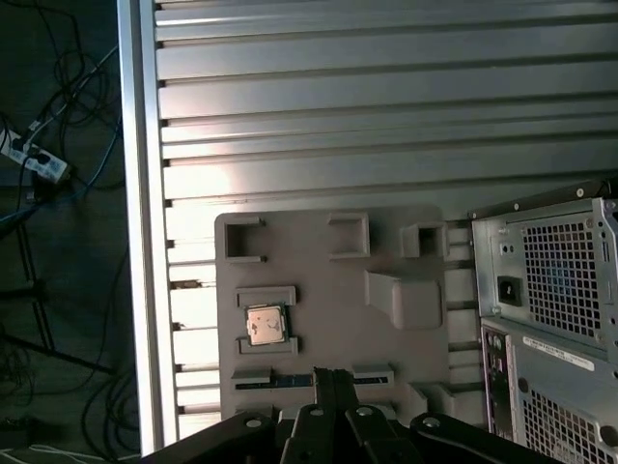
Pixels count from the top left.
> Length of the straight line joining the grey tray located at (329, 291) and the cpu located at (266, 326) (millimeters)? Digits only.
68
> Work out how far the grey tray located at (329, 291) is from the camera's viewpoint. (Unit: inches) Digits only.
14
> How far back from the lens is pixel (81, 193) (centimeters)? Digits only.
120
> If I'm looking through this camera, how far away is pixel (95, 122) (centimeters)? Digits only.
121
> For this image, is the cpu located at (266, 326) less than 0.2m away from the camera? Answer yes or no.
no
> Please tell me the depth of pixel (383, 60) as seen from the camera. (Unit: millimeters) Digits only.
380
